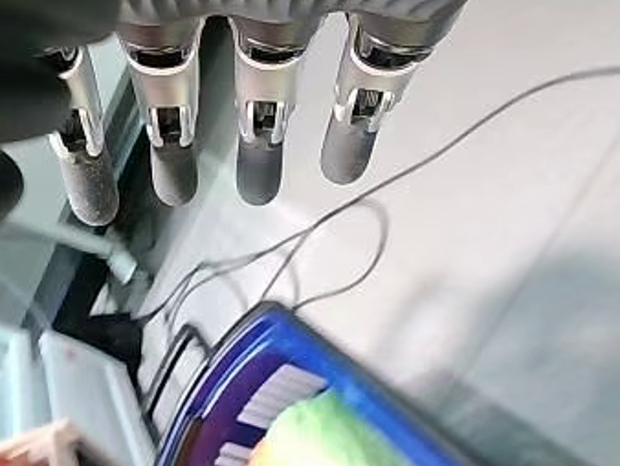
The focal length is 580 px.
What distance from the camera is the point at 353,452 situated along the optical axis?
43.2cm

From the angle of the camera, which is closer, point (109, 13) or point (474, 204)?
point (109, 13)

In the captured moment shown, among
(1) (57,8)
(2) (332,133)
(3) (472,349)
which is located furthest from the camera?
(3) (472,349)

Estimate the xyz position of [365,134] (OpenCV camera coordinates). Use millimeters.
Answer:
(14, -26, 171)

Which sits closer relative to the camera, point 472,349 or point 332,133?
point 332,133

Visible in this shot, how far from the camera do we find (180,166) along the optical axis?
16.9 centimetres

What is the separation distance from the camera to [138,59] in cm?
13.5

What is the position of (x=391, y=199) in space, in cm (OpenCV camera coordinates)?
(13.3, -5.4, 105.0)

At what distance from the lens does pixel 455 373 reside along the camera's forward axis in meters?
0.82

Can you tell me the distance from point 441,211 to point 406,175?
125 millimetres

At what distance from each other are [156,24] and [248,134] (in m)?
0.07

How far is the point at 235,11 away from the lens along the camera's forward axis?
9.0cm

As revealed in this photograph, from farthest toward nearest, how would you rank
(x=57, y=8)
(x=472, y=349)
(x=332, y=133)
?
(x=472, y=349) → (x=332, y=133) → (x=57, y=8)

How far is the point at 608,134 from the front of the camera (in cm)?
81.1

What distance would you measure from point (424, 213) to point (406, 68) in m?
0.85

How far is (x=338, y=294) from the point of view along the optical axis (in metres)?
1.06

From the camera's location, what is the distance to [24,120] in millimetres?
63

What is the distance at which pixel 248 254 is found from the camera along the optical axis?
1.35 m

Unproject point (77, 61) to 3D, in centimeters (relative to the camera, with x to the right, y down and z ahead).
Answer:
(-4.4, -3.2, 11.3)

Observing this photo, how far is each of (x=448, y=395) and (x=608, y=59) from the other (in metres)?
0.47

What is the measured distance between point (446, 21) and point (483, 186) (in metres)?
0.83

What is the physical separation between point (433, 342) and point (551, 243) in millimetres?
195
